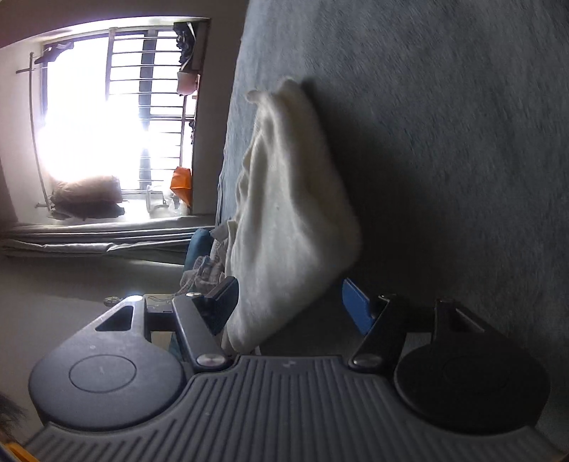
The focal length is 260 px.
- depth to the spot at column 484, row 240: 3.9 inches
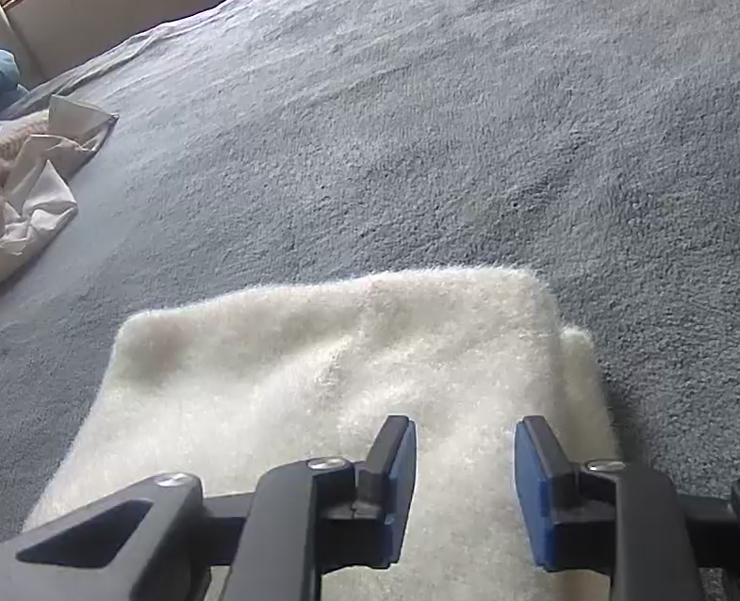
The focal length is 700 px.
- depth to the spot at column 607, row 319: 11.1 inches
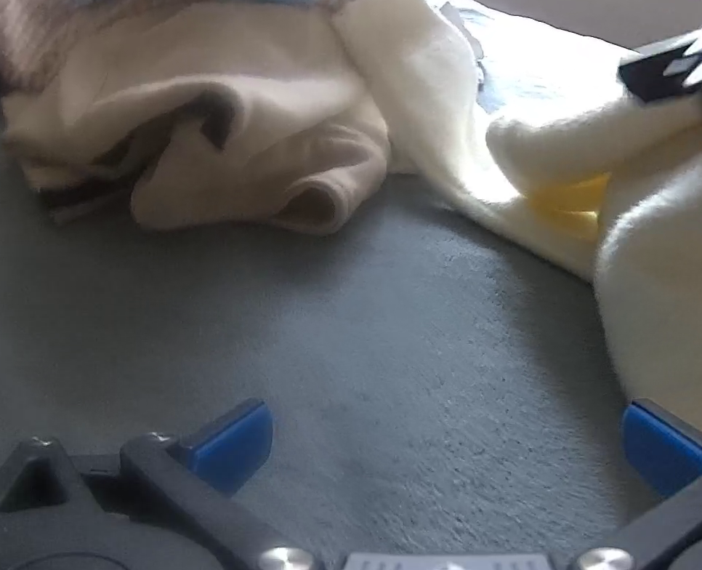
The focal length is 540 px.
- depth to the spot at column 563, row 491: 6.9 inches
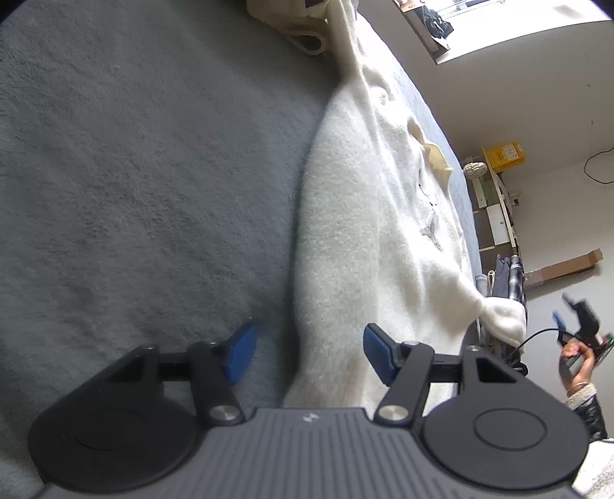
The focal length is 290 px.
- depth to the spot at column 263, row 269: 6.9 inches
